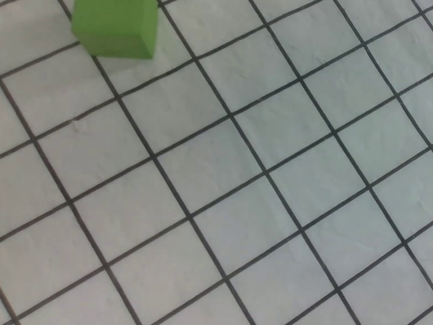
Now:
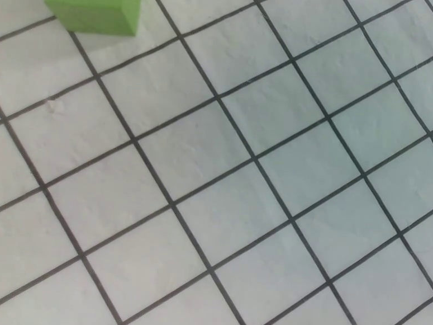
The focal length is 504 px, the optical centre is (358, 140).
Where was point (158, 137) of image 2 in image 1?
[176, 154]
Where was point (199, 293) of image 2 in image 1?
[215, 301]
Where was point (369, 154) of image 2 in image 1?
[373, 167]
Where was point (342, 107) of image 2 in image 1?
[348, 123]
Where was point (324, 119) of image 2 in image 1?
[331, 134]
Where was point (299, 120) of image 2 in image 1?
[307, 135]
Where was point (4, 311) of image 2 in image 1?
[34, 319]
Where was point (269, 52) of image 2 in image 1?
[278, 71]
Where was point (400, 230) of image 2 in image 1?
[404, 239]
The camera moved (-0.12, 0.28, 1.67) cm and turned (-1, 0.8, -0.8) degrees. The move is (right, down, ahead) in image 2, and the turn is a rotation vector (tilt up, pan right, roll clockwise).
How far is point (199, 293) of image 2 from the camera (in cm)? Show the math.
Match in image 1: (215, 301)
Lens distortion: small
With the camera's turn undone = (215, 301) rotated by (1, -0.8, 0.8) degrees = (206, 290)
Disparity in x = 206 - 199 = 7 px, too small to triangulate
Depth by eye ~ 26.5 cm
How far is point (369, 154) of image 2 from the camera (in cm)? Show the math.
Match in image 1: (373, 167)
Lens distortion: small
With the camera's turn undone = (373, 167) rotated by (1, -0.8, 0.8) degrees = (366, 158)
Disparity in y = 158 - 154 = 4 px, too small to triangulate
Depth by eye ~ 30.1 cm
